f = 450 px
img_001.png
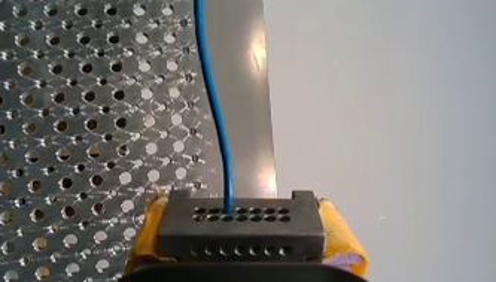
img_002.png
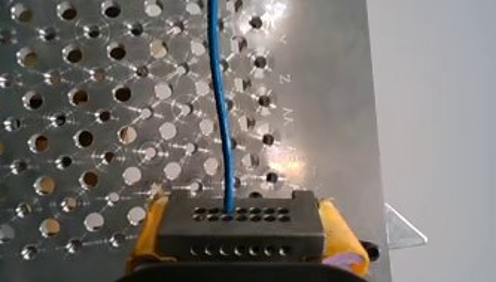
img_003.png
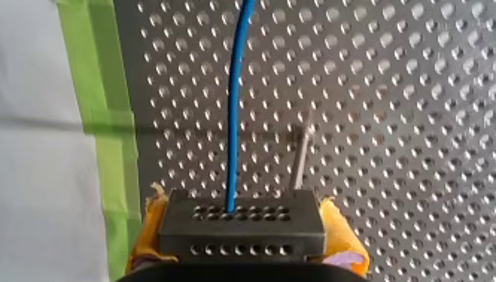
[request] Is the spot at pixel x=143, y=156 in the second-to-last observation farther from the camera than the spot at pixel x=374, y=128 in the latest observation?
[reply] No.
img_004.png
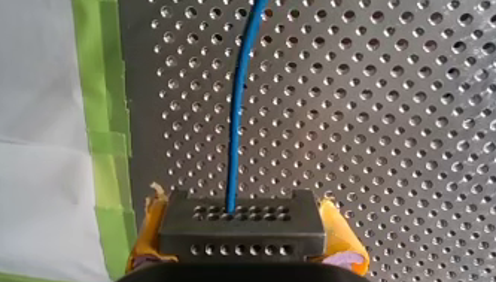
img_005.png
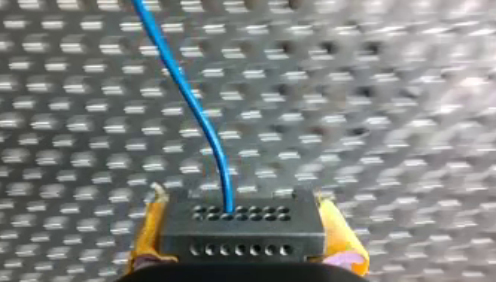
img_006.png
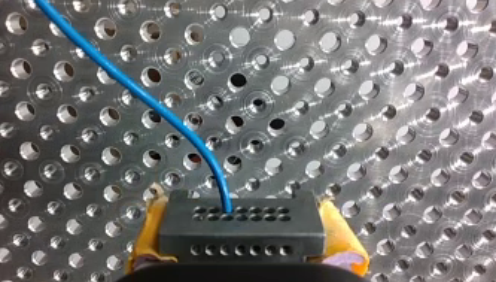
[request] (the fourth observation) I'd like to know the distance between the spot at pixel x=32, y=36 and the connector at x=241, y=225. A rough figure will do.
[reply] About 35 cm.
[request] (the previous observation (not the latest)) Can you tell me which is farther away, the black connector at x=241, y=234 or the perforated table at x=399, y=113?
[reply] The perforated table.
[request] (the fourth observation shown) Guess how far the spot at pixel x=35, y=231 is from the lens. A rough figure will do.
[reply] About 51 cm.
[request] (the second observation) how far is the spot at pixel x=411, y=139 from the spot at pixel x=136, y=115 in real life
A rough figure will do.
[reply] About 16 cm.
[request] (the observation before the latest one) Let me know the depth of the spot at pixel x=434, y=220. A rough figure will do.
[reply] About 23 cm.
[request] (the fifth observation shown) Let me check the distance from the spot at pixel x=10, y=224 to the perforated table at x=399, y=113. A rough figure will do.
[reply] About 22 cm.
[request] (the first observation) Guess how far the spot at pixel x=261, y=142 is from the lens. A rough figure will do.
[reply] About 34 cm.
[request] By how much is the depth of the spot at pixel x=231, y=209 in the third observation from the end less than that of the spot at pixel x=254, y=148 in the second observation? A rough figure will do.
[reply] 11 cm.
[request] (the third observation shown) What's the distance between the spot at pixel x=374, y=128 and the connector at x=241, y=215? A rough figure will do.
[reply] About 27 cm.
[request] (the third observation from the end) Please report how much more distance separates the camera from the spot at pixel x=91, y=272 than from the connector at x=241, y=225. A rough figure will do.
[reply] About 41 cm.
